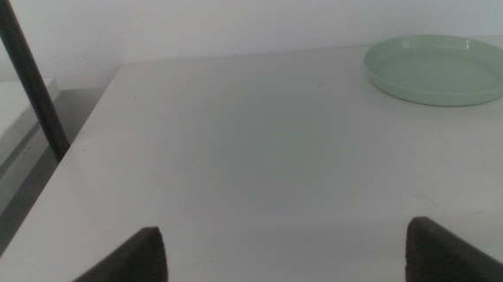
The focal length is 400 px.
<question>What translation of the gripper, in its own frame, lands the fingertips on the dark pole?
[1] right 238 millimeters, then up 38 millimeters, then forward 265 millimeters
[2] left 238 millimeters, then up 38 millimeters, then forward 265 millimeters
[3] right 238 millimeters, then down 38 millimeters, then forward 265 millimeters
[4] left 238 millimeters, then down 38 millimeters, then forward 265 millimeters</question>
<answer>2</answer>
